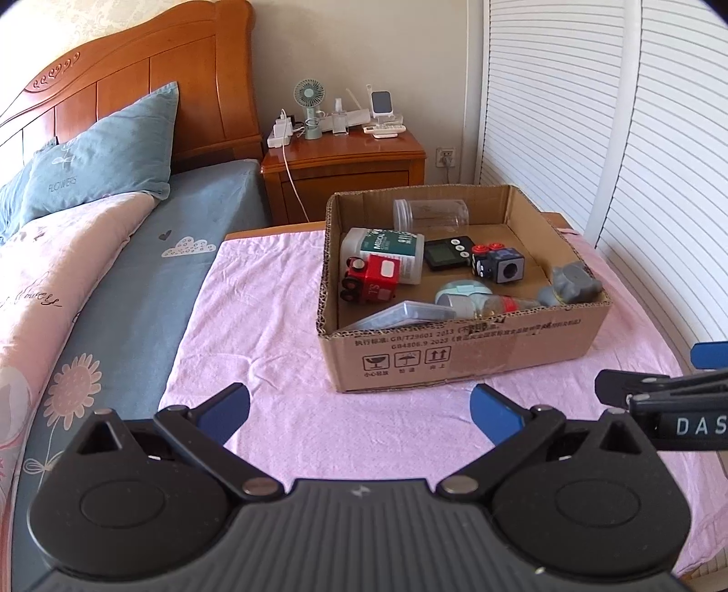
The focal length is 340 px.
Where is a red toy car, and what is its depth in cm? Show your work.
Location: (372, 280)
Edge pixels: (344, 276), (397, 282)
Size in pixels = sqrt((397 - 344)^2 + (282 - 276)^2) = 53 px
True size ≈ 4.8 cm
Distance from the camera = focal length * true size / size in pixels = 340 * 4.8 / 53 = 30.8 cm
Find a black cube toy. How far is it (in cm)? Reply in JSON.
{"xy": [496, 264], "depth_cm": 32.7}
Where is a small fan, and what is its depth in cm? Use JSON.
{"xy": [309, 93], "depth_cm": 92.6}
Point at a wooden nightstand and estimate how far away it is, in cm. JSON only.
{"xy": [327, 165], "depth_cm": 88.8}
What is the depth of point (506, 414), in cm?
10.2
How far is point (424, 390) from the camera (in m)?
0.286
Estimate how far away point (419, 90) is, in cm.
109.3
